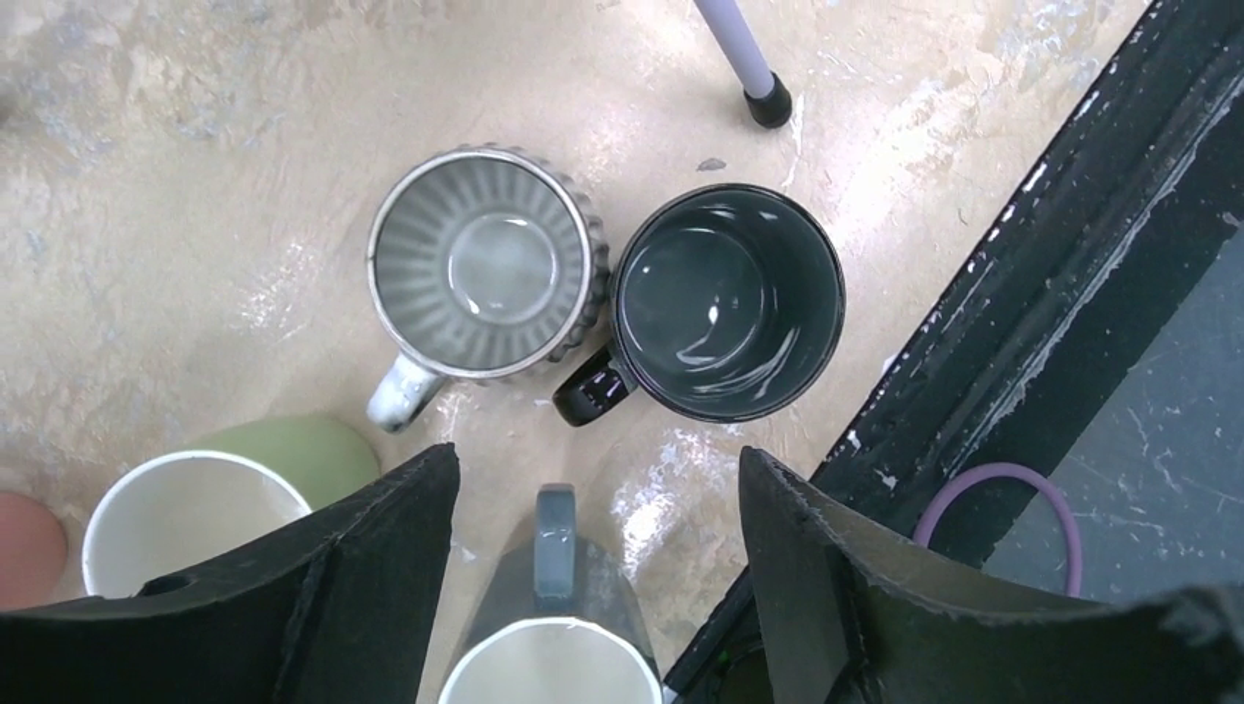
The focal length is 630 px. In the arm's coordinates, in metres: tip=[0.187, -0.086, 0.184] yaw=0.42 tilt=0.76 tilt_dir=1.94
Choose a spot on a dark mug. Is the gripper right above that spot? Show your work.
Dark mug: at (728, 275)
Where the gripper would land: (596, 398)
Gap right in the picture ~ 0.065 m
Gap up in the picture ~ 0.051 m
Picture right, in the arm's axes = (cos(yaw), sin(yaw)) = (cos(0.42), sin(0.42)) = (0.913, 0.408)
Picture up, in the arm's axes = (-sin(yaw), cos(yaw)) = (-0.408, 0.913)
Move = gap right * picture right + gap up * picture up = 0.065 * (0.913, 0.408) + 0.051 * (-0.408, 0.913) = (0.039, 0.073) m
Goal = tip + move = (0.187, -0.086) + (0.039, 0.073) = (0.226, -0.013) m
Length of the move = sqrt(0.039**2 + 0.073**2) = 0.083 m
Lined up (within 0.02 m)? 0.083 >= 0.02, so no
